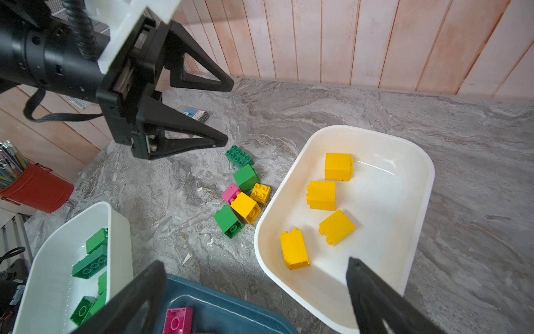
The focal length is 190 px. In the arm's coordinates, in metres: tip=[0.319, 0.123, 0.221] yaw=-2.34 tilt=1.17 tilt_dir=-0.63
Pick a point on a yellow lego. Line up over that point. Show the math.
Yellow lego: pixel (292, 240)
Where the gripper would land: (291, 298)
Gap right in the picture ≈ 0.006 m
Gap up in the picture ≈ 0.066 m
Picture right, in the arm's axes = (cos(yaw), sin(yaw)) = (cos(-2.34), sin(-2.34)) = (-0.696, -0.718)
Picture up, in the arm's axes = (-sin(yaw), cos(yaw)) = (0.718, -0.696)
Move = gap right × picture right + gap up × picture up = 0.006 × (-0.696, -0.718) + 0.066 × (0.718, -0.696) = (0.043, -0.050) m
Goal = tip + move = (0.319, 0.123) + (0.043, -0.050) = (0.362, 0.073) m
Length of the move = √(0.043² + (-0.050)²) = 0.066 m
Lined up before the move (within 0.02 m)? 0.066 ≥ 0.02, so no
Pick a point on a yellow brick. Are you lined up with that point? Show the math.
Yellow brick: pixel (338, 166)
Where the gripper would land: (291, 298)
Gap right in the picture ≈ 0.095 m
Gap up in the picture ≈ 0.169 m
Picture right, in the arm's axes = (cos(yaw), sin(yaw)) = (cos(-2.34), sin(-2.34)) = (-0.696, -0.718)
Picture up, in the arm's axes = (-sin(yaw), cos(yaw)) = (0.718, -0.696)
Move = gap right × picture right + gap up × picture up = 0.095 × (-0.696, -0.718) + 0.169 × (0.718, -0.696) = (0.055, -0.186) m
Goal = tip + move = (0.319, 0.123) + (0.055, -0.186) = (0.374, -0.063) m
Length of the move = √(0.055² + (-0.186)²) = 0.194 m
Lined up (within 0.02 m)? 0.194 ≥ 0.02, so no
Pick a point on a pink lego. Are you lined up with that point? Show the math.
Pink lego: pixel (178, 318)
Where the gripper would land: (291, 298)
Gap right in the picture ≈ -0.168 m
Gap up in the picture ≈ -0.014 m
Picture right, in the arm's axes = (cos(yaw), sin(yaw)) = (cos(-2.34), sin(-2.34)) = (-0.696, -0.718)
Picture up, in the arm's axes = (-sin(yaw), cos(yaw)) = (0.718, -0.696)
Move = gap right × picture right + gap up × picture up = -0.168 × (-0.696, -0.718) + (-0.014) × (0.718, -0.696) = (0.107, 0.130) m
Goal = tip + move = (0.319, 0.123) + (0.107, 0.130) = (0.426, 0.253) m
Length of the move = √(0.107² + 0.130²) = 0.168 m
Lined up (within 0.02 m)? 0.168 ≥ 0.02, so no
